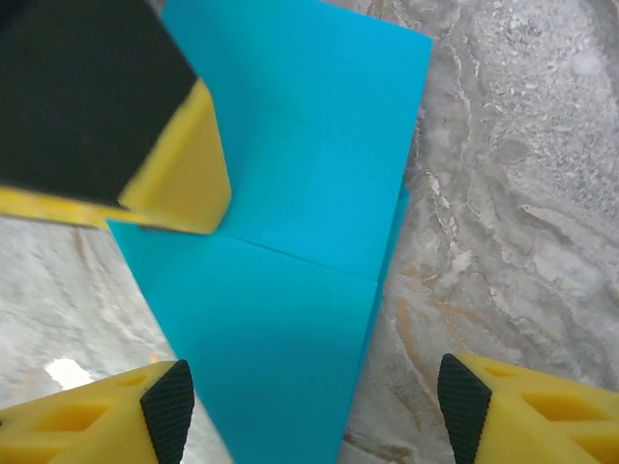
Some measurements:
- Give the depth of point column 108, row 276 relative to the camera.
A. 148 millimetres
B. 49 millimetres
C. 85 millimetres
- A. 148 millimetres
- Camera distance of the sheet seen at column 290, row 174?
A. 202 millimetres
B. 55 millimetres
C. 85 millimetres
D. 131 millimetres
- D. 131 millimetres
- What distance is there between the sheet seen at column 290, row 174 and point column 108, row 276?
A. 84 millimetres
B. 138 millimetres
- A. 84 millimetres
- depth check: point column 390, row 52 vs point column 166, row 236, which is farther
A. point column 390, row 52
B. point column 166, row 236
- A. point column 390, row 52
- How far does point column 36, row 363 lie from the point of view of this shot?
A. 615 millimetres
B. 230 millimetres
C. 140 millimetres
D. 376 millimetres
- C. 140 millimetres
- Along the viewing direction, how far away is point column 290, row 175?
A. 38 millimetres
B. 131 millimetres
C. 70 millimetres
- B. 131 millimetres
